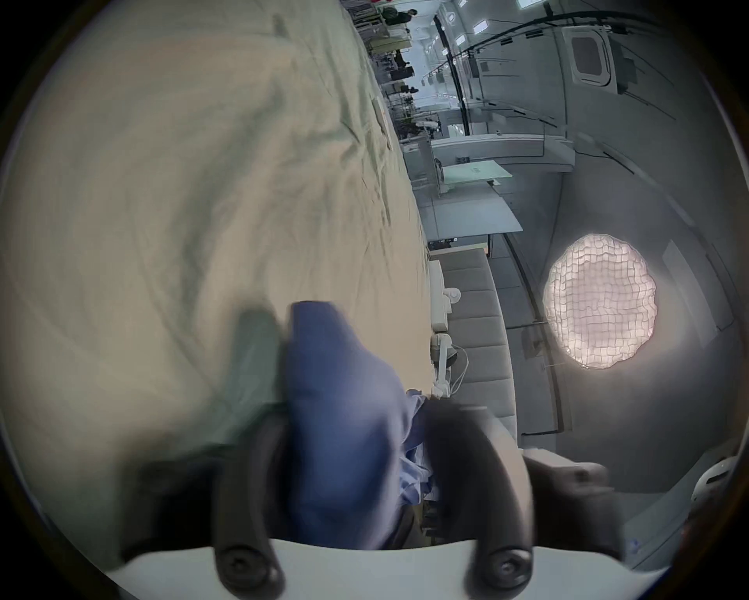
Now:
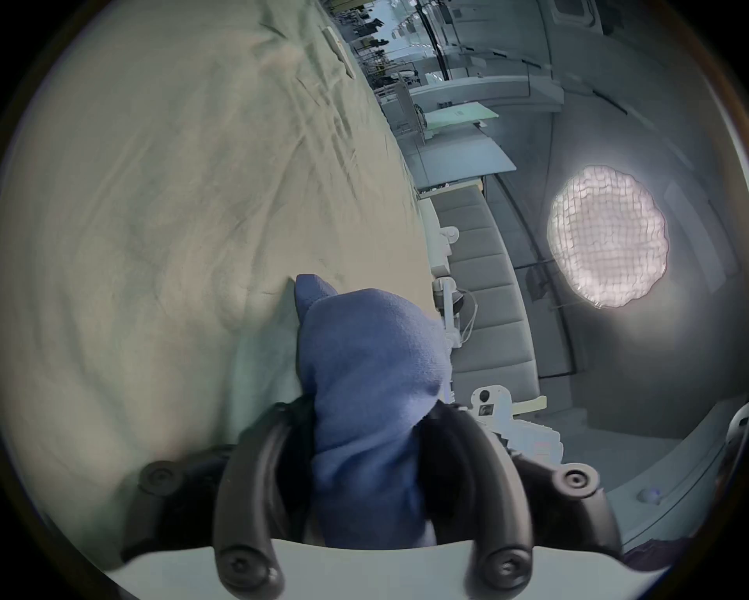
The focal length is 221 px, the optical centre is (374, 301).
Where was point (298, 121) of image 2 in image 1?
[365, 228]
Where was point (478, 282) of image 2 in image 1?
[471, 340]
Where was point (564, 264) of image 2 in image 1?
[556, 327]
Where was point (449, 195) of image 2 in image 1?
[456, 256]
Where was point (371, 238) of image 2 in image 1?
[395, 310]
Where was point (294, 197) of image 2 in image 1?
[364, 295]
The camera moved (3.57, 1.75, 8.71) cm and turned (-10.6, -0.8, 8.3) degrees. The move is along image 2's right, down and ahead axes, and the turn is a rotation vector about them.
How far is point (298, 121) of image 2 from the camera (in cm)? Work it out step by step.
Same point in image 1: (365, 228)
Lens distortion: too large to triangulate
Estimated depth ~ 12.1 cm
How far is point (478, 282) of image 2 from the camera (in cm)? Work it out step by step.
Same point in image 1: (471, 340)
Lens distortion: small
With the camera's turn undone = (471, 340) rotated by (10.6, 0.8, -8.3) degrees = (475, 284)
Parallax in x = 475 - 478 = -3 px, too small to triangulate
Estimated depth ~ 88.2 cm
